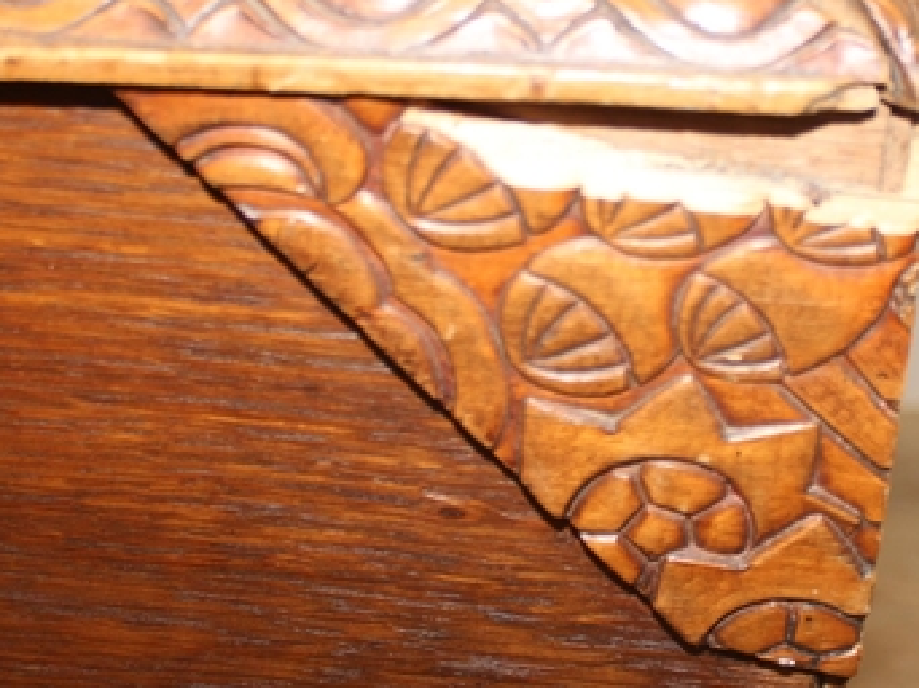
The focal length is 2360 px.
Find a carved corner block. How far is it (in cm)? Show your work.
Location: (616, 334)
Endpoints: (124, 92), (882, 503)
Size in the image = √((882 − 124)² + (503 − 92)²) = 862 px
Real size ≈ 11.5 cm
Distance = focal length × real size / size in the image = 2360 × 11.5 / 862 = 31.5 cm
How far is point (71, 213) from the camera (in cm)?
32.5
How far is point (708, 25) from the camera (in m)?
0.296
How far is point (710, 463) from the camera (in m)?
0.324
